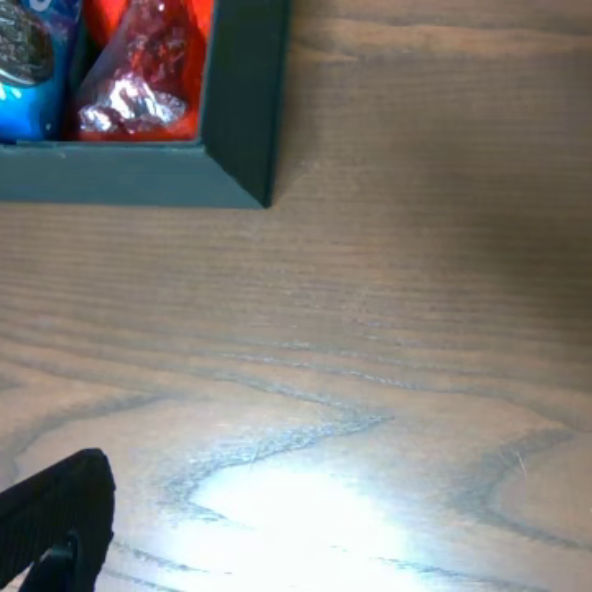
Euclidean distance, fingertips → the blue cookie packet @ (9,74)? No need to be exact. Spell it out.
twenty-three centimetres

